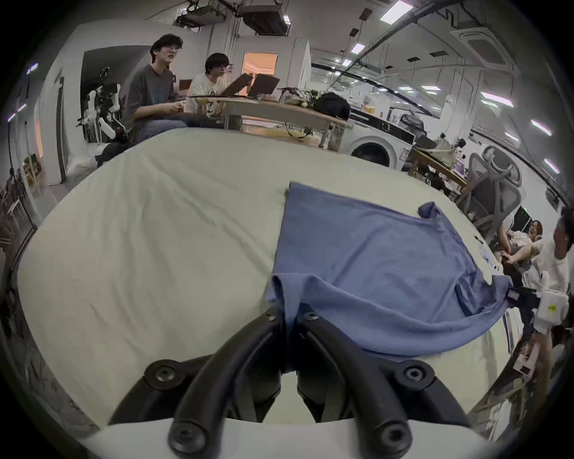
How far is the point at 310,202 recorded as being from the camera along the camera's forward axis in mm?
369

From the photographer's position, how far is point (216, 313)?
17.9cm

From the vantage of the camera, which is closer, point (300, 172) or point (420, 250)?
point (420, 250)

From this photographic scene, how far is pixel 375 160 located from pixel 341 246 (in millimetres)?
1256

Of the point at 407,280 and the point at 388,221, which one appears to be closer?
the point at 407,280

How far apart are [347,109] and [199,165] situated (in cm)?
107.3

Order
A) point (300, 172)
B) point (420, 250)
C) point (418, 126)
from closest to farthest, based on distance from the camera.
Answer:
point (420, 250) → point (300, 172) → point (418, 126)

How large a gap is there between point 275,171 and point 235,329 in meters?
0.422

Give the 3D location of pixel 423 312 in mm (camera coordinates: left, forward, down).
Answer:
(-237, 212, 144)

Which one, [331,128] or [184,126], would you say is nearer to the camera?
[184,126]

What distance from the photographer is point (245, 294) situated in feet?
0.672

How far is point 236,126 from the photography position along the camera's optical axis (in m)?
1.258

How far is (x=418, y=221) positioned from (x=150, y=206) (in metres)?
0.689

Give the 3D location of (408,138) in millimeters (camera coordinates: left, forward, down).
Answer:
(-955, 993, -721)

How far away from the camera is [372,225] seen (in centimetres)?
35.5

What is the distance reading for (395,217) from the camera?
1.330 feet

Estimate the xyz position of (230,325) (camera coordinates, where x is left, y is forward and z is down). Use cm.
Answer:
(6.6, 17.2, 11.2)

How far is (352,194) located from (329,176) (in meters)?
0.116

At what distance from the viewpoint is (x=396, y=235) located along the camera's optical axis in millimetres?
350

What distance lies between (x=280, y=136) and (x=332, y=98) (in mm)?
611

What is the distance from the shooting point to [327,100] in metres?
0.915

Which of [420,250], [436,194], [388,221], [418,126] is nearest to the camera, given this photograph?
[420,250]

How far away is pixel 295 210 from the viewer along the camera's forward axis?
343 millimetres
